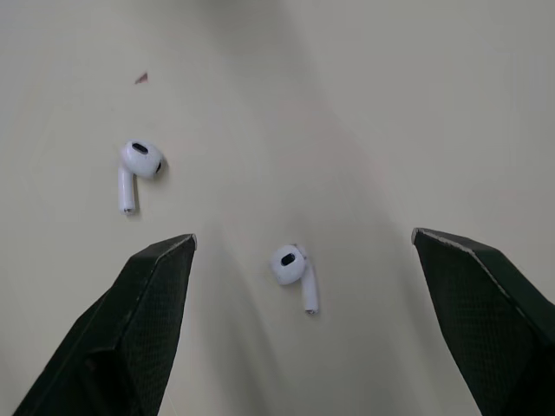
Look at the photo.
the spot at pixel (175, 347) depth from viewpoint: 8.3 centimeters.
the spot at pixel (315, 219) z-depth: 15.1 centimeters.
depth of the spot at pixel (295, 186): 15.3 centimeters.
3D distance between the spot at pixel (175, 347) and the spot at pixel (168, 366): 0.6 centimeters.
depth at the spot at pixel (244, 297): 14.5 centimeters.
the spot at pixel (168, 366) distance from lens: 7.8 centimeters.
